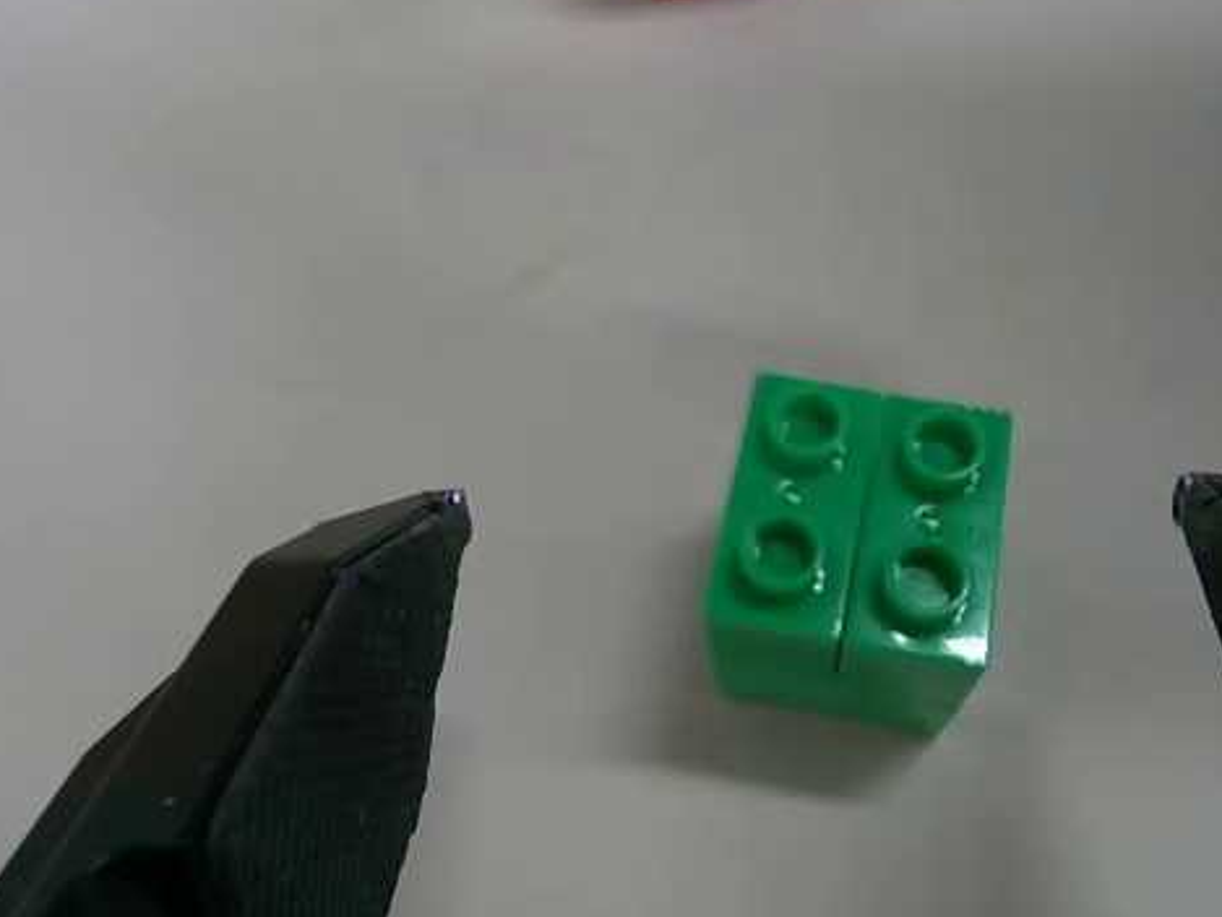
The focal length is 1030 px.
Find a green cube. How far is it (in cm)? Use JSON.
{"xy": [858, 543], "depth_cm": 11.8}
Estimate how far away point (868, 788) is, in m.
0.13
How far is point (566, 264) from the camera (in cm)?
16.9
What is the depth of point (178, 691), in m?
0.06
